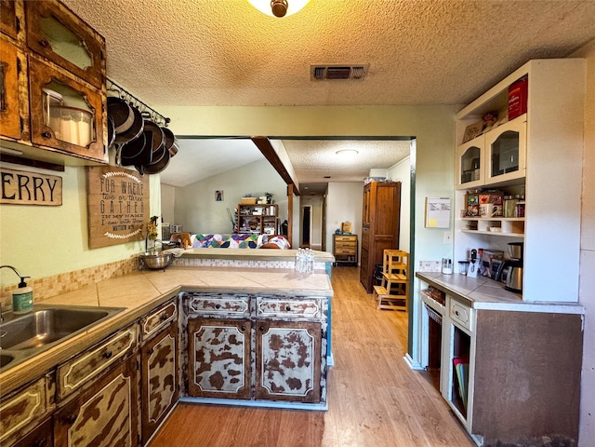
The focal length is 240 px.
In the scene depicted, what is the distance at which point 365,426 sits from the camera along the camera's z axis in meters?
1.57

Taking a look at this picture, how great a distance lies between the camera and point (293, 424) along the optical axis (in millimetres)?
1564

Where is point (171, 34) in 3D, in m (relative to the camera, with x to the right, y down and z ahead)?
(-0.67, -1.01, 1.31)

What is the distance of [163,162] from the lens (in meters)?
2.02

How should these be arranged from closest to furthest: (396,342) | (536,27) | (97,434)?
1. (97,434)
2. (536,27)
3. (396,342)

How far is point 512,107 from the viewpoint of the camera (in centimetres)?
154

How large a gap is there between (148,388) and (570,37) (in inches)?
117

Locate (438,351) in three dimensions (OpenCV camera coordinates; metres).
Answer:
(1.23, 1.12, 2.14)

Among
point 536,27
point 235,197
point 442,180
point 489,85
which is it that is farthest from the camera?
point 235,197

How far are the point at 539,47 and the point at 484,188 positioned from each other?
94cm

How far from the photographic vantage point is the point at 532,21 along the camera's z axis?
121 cm

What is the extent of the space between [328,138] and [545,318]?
1878mm

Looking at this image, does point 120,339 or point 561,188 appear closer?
point 120,339

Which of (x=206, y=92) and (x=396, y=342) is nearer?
(x=206, y=92)

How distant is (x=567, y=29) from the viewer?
126 cm

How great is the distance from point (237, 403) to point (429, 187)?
88.0 inches

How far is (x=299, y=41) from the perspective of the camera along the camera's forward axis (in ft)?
4.43

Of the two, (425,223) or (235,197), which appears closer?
(425,223)

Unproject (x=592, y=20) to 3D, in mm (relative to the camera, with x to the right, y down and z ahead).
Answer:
(1464, -1003, 1215)

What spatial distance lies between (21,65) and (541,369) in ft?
9.40

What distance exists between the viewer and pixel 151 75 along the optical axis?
1704mm

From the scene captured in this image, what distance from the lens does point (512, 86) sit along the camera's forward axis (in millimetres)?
1532

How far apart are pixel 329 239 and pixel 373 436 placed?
5339 mm
